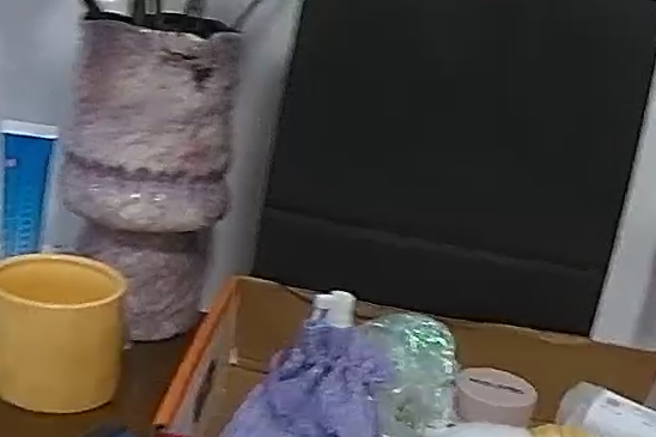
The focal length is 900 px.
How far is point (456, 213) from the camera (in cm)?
62.3
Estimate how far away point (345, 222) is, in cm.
62.3
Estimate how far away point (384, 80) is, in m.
0.60
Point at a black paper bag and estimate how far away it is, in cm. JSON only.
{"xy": [457, 134], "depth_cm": 61.2}
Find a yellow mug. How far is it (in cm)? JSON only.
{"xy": [52, 313], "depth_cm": 50.7}
